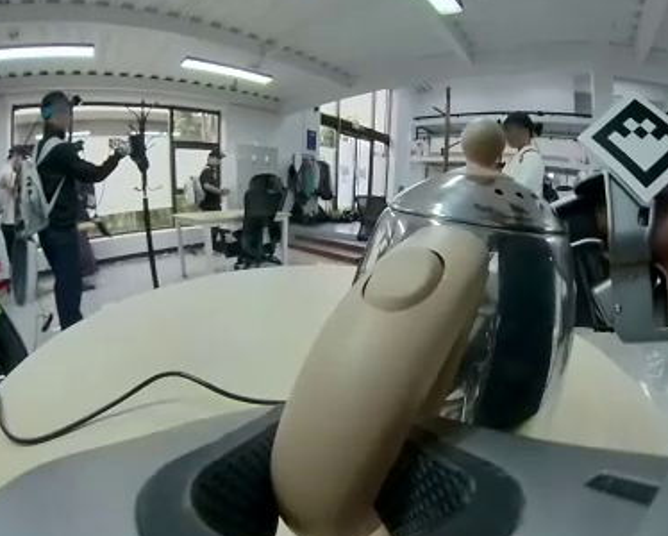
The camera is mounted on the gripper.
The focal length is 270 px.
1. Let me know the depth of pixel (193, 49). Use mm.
2815 mm
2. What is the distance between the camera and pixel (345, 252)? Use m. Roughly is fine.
4.21 m
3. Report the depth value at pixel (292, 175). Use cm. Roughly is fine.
586 cm
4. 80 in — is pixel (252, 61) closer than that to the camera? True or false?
False
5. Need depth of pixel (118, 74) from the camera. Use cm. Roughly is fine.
305 cm
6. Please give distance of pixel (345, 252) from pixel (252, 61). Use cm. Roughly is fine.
323 cm
